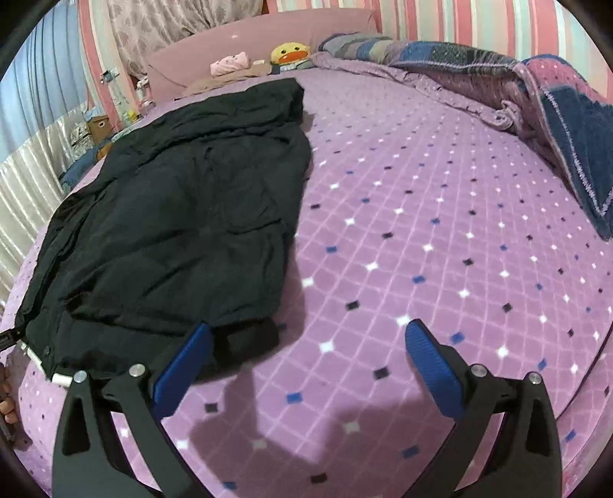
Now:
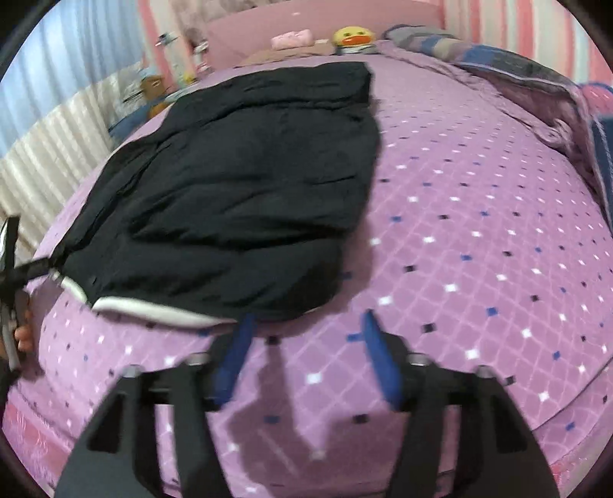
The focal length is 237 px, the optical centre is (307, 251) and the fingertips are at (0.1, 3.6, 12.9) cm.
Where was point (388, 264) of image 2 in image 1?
[326, 306]
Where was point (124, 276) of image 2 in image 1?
[70, 353]
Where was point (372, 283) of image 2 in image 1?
[309, 331]
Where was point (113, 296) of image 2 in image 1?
[68, 374]
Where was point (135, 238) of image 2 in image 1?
[74, 315]
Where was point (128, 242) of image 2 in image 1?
[69, 317]
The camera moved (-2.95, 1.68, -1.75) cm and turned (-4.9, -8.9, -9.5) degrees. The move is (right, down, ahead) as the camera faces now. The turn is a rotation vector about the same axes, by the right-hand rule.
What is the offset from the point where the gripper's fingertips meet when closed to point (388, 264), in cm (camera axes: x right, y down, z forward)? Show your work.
Same point in image 1: (326, 306)
Lens distortion: too large to triangulate
Depth ≈ 17.0 cm
Right of the camera ≈ 6.1 cm
Down from the camera ≈ 1.0 cm
From the fingertips = (right, down, depth) - fingertips = (6.1, 1.0, 17.0) - (0.1, 3.6, 12.9) = (6.0, -2.6, 4.1) cm
Would closing now pinch that exact spot? no
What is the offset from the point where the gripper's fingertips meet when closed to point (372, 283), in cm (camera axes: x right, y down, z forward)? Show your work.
Same point in image 1: (309, 331)
Lens distortion: too large to triangulate
Depth ≈ 16.3 cm
Right of the camera ≈ 4.7 cm
Down from the camera ≈ 2.3 cm
From the fingertips = (right, down, depth) - fingertips = (4.7, 2.3, 16.3) - (0.1, 3.6, 12.9) = (4.6, -1.3, 3.4) cm
Would closing now pinch that exact spot? no
